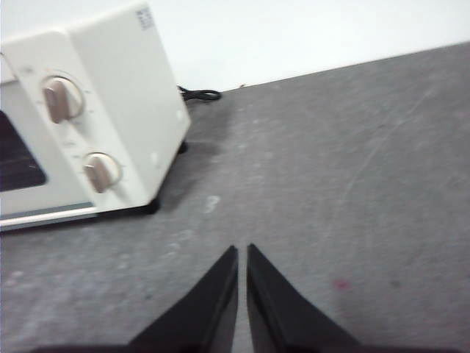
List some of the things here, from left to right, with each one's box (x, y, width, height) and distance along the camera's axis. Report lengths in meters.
- white toaster oven: [0, 3, 190, 227], 0.296 m
- black power cord: [178, 86, 44, 15], 0.679 m

